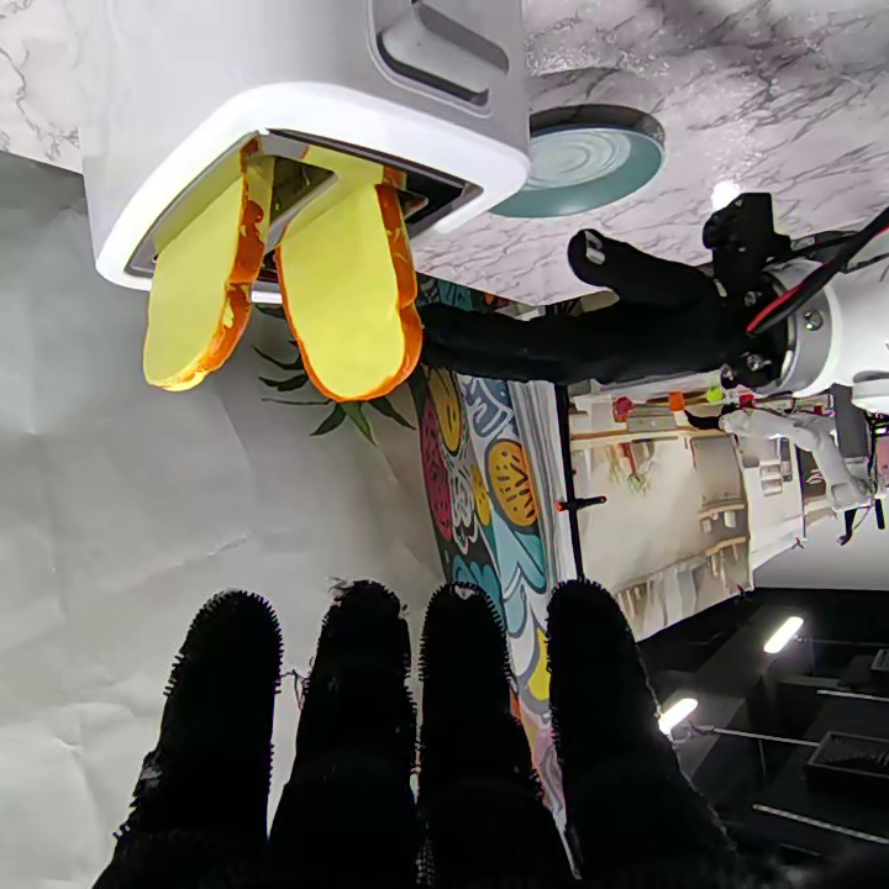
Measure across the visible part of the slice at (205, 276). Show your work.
True span ≈ 8.3 cm
Opposite edges: (179, 391), (226, 191)
Apparent span = √((226 - 179)² + (391 - 191)²) = 205 px
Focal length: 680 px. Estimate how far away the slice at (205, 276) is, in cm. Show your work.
Distance = focal length · true span / apparent span = 680 · 8.3 / 205 = 27.5 cm
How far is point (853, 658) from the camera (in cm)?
498.8
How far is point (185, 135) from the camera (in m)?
0.227
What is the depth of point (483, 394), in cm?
141.7
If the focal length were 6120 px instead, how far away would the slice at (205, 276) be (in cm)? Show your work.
Distance = focal length · true span / apparent span = 6120 · 8.3 / 205 = 247.8 cm
